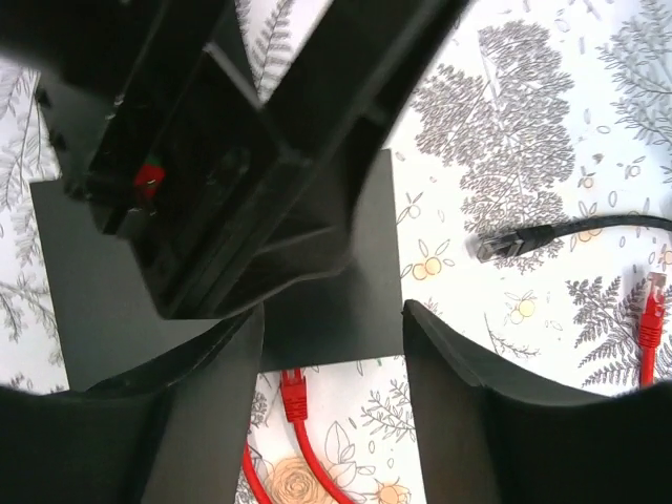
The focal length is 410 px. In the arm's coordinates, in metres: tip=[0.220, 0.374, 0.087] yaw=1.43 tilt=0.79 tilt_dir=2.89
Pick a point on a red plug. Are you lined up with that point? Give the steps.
Red plug: pixel (652, 319)
Spot straight below the gripper: (320, 281)
Gap right in the image ≈ 0.186 m
Gap up in the image ≈ -0.024 m
Image right, in the arm's axes = (cos(yaw), sin(yaw)) = (cos(1.43), sin(1.43)) = (0.140, 0.990)
Image up, in the arm's axes = (-sin(yaw), cos(yaw)) = (-0.990, 0.140)
Move = gap right × image right + gap up × image up = 0.186 × (0.140, 0.990) + (-0.024) × (-0.990, 0.140) = (0.050, 0.181) m
Goal = tip + move = (0.220, 0.374) + (0.050, 0.181) = (0.270, 0.555) m
Length of the move = √(0.050² + 0.181²) = 0.188 m
Lined up (within 0.02 m)? 0.188 ≥ 0.02, so no
